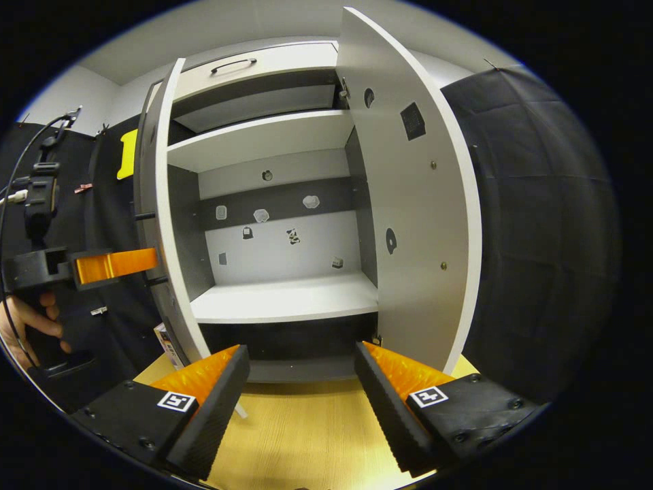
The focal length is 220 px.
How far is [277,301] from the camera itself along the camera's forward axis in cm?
49.6

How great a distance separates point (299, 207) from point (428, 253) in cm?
50.6

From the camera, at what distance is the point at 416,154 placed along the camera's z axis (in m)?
0.186

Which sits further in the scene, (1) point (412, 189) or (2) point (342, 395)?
(2) point (342, 395)

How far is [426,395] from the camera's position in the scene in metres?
0.065

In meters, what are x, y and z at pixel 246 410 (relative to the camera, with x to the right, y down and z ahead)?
(-0.195, 0.510, 0.396)

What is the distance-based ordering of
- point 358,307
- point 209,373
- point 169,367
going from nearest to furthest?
1. point 209,373
2. point 358,307
3. point 169,367

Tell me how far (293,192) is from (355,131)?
11.14 inches

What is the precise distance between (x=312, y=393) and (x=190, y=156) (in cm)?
81.8

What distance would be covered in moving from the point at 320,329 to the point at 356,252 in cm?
31.3

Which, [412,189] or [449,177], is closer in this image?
[449,177]

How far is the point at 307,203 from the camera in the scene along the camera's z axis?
65.3 cm

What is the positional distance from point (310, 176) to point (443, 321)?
587 millimetres

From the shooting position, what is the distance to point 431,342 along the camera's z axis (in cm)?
19.2

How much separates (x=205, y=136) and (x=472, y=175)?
0.504 metres

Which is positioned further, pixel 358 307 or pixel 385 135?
pixel 358 307

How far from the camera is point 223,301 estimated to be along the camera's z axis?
50.5 cm

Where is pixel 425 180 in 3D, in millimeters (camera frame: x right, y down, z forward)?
(95, -69, 184)

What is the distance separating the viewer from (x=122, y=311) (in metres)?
0.668

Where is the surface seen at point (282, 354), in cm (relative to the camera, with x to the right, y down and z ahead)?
(-11.8, 36.0, 55.2)

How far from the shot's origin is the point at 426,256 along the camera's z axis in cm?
20.8

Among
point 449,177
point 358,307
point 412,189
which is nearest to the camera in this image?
point 449,177

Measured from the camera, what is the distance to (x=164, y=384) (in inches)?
2.62
